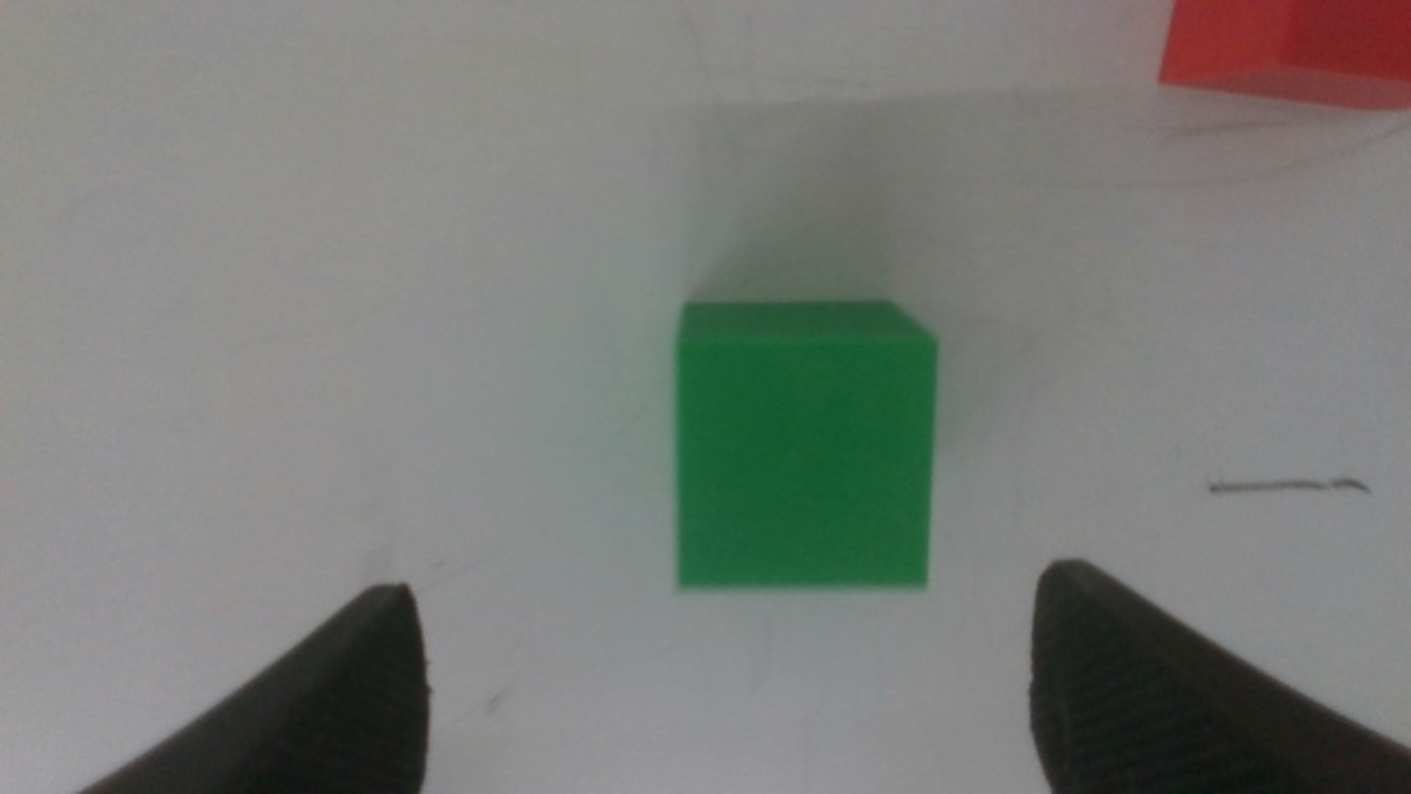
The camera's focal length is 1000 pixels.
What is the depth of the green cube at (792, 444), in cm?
18.6
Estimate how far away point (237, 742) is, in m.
0.083
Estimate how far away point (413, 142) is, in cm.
22.3
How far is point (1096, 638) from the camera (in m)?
0.102
